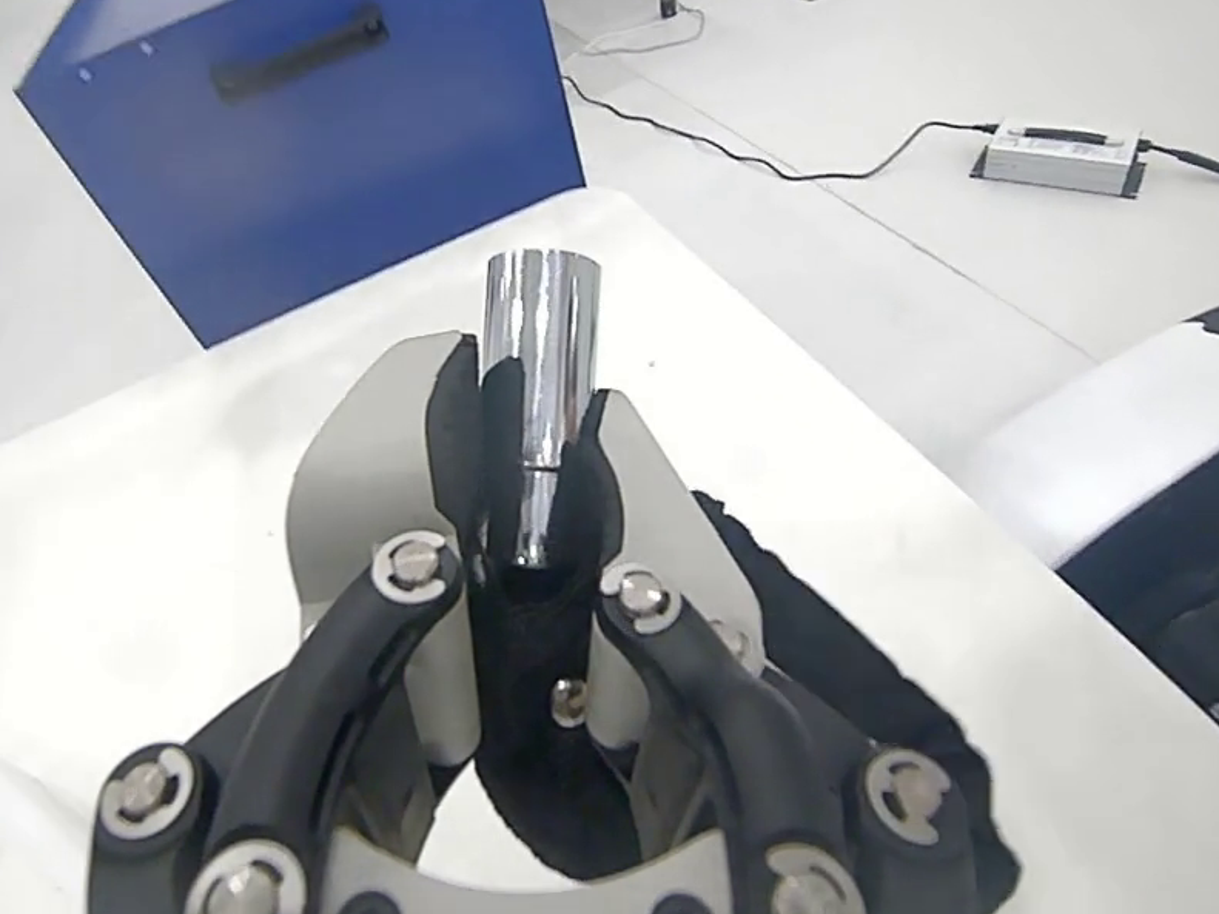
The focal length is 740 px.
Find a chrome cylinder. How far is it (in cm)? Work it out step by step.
Location: (535, 386)
Endpoints: (528, 566), (542, 250)
Span in the image = √((542 − 528)² + (566 − 250)²) = 316 px
True span ≈ 5.5 cm
Depth = focal length × true span / span in the image = 740 × 5.5 / 316 = 12.9 cm
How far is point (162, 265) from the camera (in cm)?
63.5
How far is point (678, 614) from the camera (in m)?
0.088
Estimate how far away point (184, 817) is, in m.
0.067
